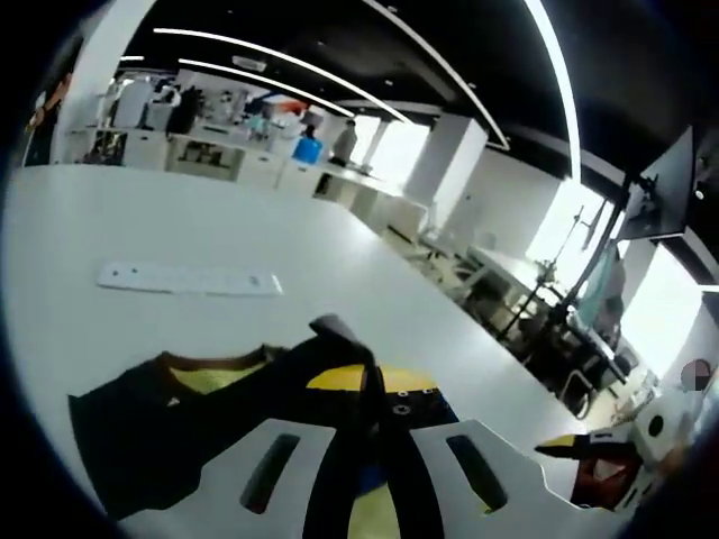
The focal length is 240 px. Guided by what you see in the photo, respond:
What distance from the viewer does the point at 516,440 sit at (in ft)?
0.768

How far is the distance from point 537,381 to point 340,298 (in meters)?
0.484

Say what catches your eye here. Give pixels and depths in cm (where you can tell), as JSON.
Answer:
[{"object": "dark garment", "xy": [169, 432]}, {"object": "table", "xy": [135, 213]}, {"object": "white power strip", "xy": [189, 279], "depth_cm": 26.8}]

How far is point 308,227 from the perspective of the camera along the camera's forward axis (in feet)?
2.042

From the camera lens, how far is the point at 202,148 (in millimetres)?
3251

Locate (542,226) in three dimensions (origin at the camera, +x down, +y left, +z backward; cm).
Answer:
(-68.1, -298.1, -331.2)

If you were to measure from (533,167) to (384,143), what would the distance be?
347.9 cm

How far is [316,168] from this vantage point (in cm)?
216.1

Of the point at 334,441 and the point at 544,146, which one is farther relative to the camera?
the point at 544,146

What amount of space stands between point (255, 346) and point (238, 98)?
6412mm

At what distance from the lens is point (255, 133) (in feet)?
15.267

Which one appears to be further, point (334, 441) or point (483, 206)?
point (483, 206)

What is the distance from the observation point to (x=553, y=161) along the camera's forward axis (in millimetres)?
3060

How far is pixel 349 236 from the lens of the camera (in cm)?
69.7

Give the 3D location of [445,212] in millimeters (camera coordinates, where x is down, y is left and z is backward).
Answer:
(-949, -1357, -4072)

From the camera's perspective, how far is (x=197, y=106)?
1255mm

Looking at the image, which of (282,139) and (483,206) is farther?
(483,206)

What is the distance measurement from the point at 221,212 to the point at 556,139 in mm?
4108
